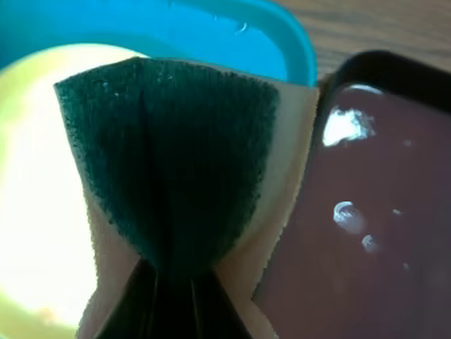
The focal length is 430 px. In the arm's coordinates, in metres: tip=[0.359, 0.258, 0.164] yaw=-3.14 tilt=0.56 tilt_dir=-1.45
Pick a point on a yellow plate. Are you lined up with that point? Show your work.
Yellow plate: at (11, 230)
Where the gripper would land: (193, 212)
Error right in the picture ≈ -0.113 m
Error up in the picture ≈ -0.013 m
Picture right, in the arm's axes = (cos(yaw), sin(yaw)) = (cos(-3.14), sin(-3.14)) = (-1.000, -0.002)
Picture up, in the arm's axes = (-sin(yaw), cos(yaw)) = (0.002, -1.000)
Move = error right × picture right + error up × picture up = -0.113 × (-1.000, -0.002) + (-0.013) × (0.002, -1.000) = (0.113, 0.013) m
Target = tip + move = (0.359, 0.258) + (0.113, 0.013) = (0.472, 0.271) m
Length of the move = √(0.113² + 0.013²) = 0.114 m
Lined up (within 0.02 m)? 0.114 ≥ 0.02, so no
